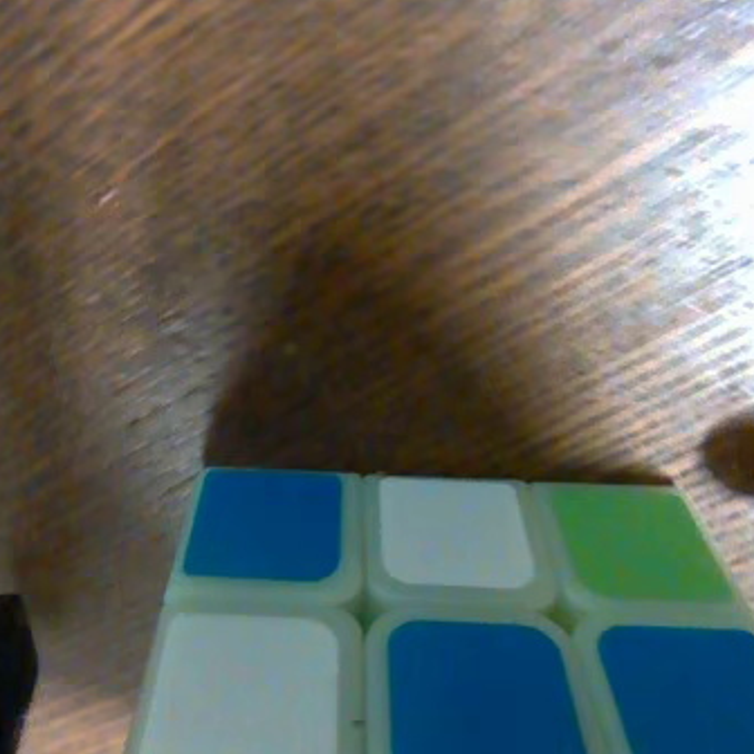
Query: Sideways move to line up with the cube at (250, 710), please.
Result: Left by 6 mm.
